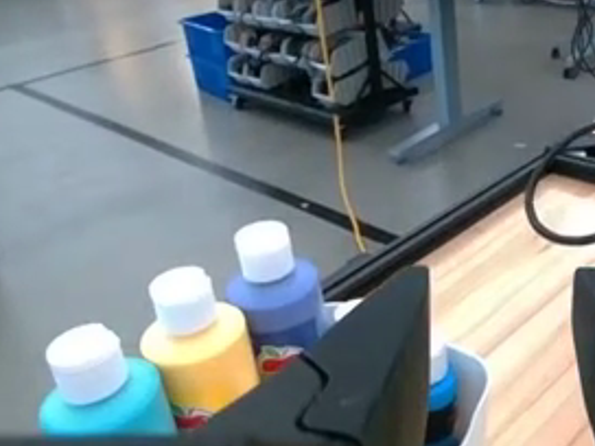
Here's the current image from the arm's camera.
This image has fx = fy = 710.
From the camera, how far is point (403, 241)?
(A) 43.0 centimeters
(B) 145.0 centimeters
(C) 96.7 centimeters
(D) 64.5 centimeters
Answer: (D) 64.5 centimeters
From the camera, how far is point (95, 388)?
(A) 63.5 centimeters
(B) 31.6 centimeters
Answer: (B) 31.6 centimeters
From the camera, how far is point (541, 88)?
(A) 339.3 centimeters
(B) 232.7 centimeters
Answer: (A) 339.3 centimeters
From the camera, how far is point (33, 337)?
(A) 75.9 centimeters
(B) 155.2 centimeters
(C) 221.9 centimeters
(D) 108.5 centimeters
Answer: (C) 221.9 centimeters
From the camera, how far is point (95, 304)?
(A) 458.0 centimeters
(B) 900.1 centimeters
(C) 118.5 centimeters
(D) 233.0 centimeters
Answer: (D) 233.0 centimeters
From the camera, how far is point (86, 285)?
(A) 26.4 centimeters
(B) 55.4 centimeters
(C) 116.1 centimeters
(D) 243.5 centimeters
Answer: (D) 243.5 centimeters
